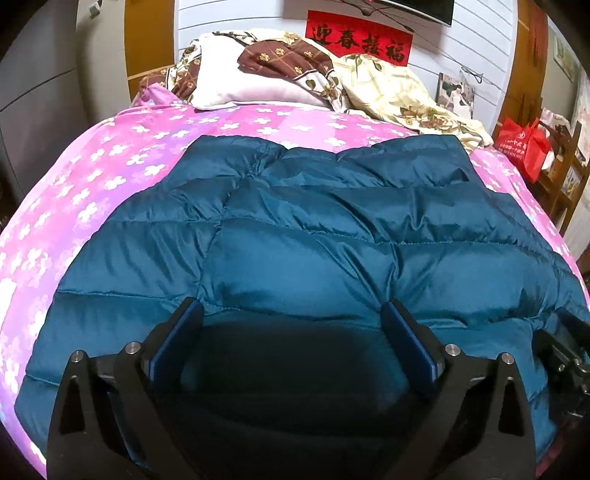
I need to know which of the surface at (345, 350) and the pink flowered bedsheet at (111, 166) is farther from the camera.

It would be the pink flowered bedsheet at (111, 166).

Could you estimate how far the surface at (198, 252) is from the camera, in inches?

4.8 inches or so.

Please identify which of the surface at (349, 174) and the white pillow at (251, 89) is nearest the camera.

Looks like the surface at (349, 174).

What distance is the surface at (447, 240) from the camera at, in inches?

Looks like 4.3 inches.

